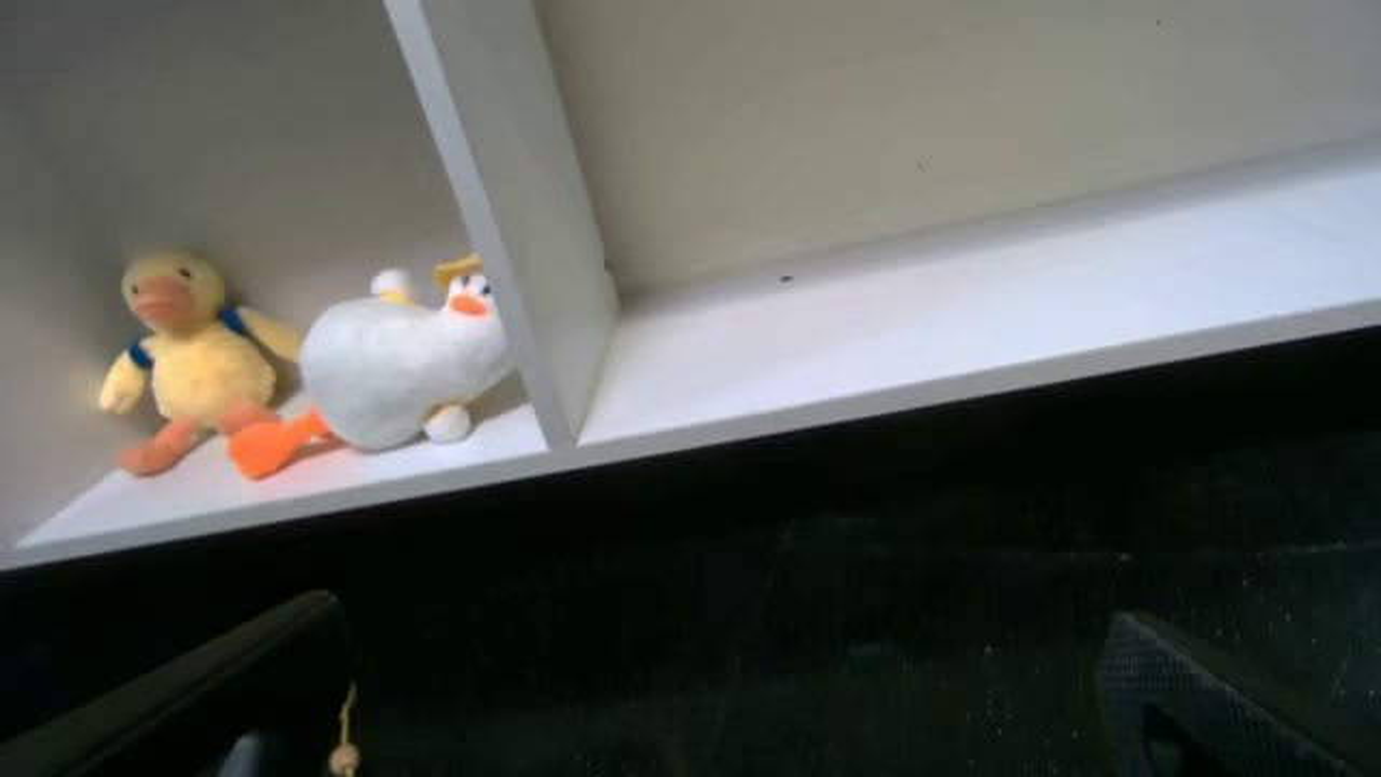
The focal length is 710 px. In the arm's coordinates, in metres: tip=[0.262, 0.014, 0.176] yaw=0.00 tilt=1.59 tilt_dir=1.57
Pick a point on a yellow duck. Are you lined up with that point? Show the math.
Yellow duck: at (190, 357)
Spot straight below the gripper: below the image
Offset right in the image ≈ -0.318 m
Offset up in the image ≈ 0.301 m
Image right, in the arm's axes = (cos(yaw), sin(yaw)) = (cos(0.00), sin(0.00)) = (1.000, 0.000)
Image up, in the arm's axes = (-sin(yaw), cos(yaw)) = (0.000, 1.000)
Move = offset right × image right + offset up × image up = -0.318 × (1.000, 0.000) + 0.301 × (0.000, 1.000) = (-0.318, 0.301) m
Target = tip + move = (0.262, 0.014) + (-0.318, 0.301) = (-0.056, 0.315) m
Distance to move = √((-0.318)² + 0.301²) = 0.438 m
Lined up (within 0.02 m)? 0.438 ≥ 0.02, so no
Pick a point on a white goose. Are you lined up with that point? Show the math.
White goose: at (400, 367)
Spot straight below the gripper: below the image
Offset right in the image ≈ -0.154 m
Offset up in the image ≈ 0.225 m
Image right, in the arm's axes = (cos(yaw), sin(yaw)) = (cos(0.00), sin(0.00)) = (1.000, 0.000)
Image up, in the arm's axes = (-sin(yaw), cos(yaw)) = (0.000, 1.000)
Move = offset right × image right + offset up × image up = -0.154 × (1.000, 0.000) + 0.225 × (0.000, 1.000) = (-0.154, 0.225) m
Target = tip + move = (0.262, 0.014) + (-0.154, 0.225) = (0.108, 0.239) m
Distance to move = √((-0.154)² + 0.225²) = 0.273 m
Lined up (within 0.02 m)? 0.273 ≥ 0.02, so no
